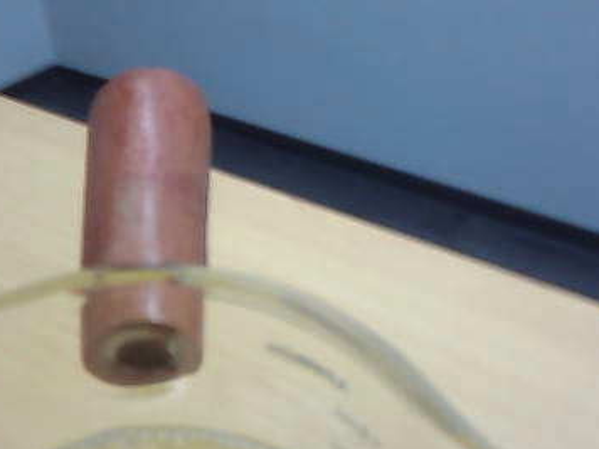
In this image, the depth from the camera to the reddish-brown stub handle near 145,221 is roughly 0.1 meters.
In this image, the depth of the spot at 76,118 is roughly 2.4 meters.
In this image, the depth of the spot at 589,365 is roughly 0.5 meters.
